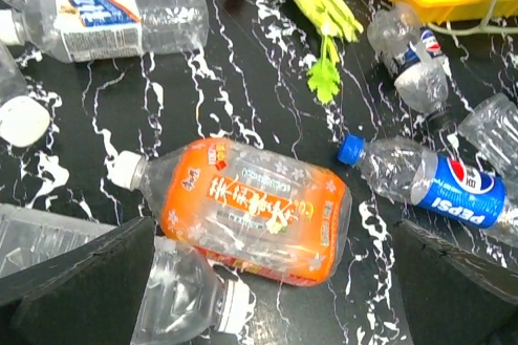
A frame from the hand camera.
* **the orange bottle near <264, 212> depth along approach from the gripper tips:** 10.7 centimeters
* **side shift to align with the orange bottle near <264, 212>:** 0.8 centimeters to the left
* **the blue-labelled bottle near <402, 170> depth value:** 41.1 centimeters
